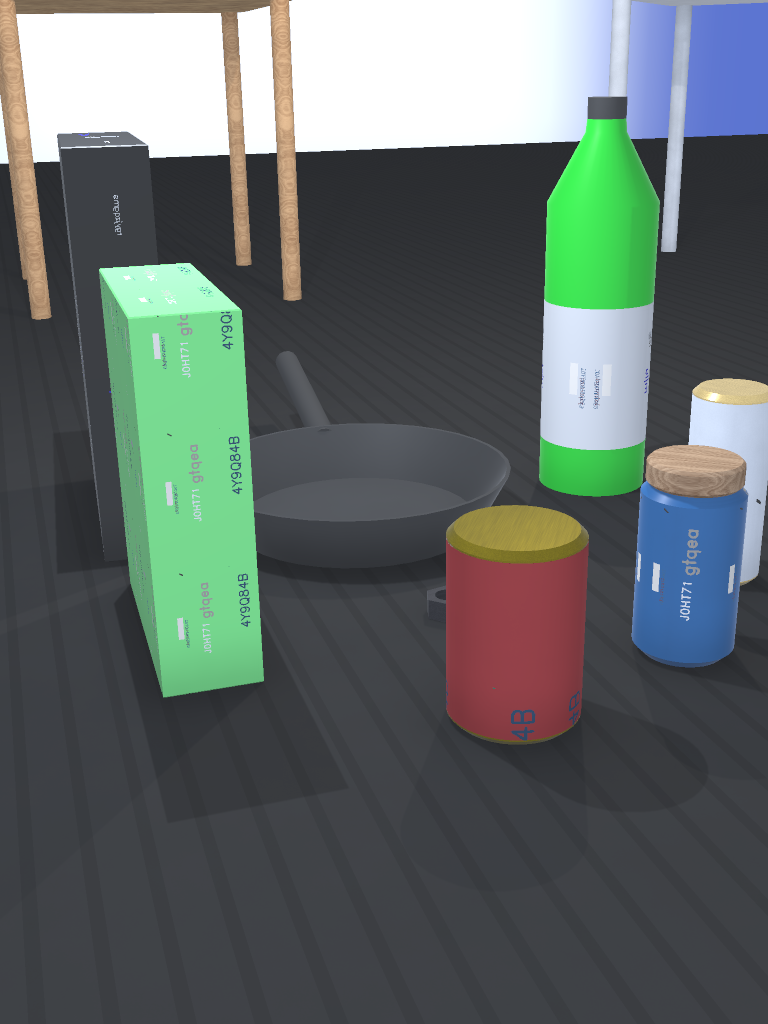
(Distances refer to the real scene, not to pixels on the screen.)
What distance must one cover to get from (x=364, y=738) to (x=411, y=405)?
668mm

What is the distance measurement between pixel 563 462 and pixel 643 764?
0.415 metres

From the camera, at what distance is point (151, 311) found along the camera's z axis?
0.616m

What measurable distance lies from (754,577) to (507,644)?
0.284 meters

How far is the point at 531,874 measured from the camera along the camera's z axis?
0.525 meters

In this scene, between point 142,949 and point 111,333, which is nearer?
point 142,949

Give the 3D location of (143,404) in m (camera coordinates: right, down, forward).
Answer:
(-0.125, -0.056, 0.619)

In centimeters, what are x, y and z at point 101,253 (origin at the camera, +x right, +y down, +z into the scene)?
(-18.9, -17.3, 79.6)

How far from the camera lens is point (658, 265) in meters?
2.102

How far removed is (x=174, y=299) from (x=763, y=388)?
0.386 m

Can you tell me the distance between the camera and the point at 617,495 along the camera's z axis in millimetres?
984

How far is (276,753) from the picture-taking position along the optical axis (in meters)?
0.622

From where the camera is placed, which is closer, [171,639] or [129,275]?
[171,639]

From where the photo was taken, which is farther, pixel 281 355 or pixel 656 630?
pixel 281 355

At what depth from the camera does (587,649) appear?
72.6 cm

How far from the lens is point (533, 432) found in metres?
1.158

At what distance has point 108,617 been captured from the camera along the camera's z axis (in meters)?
0.781
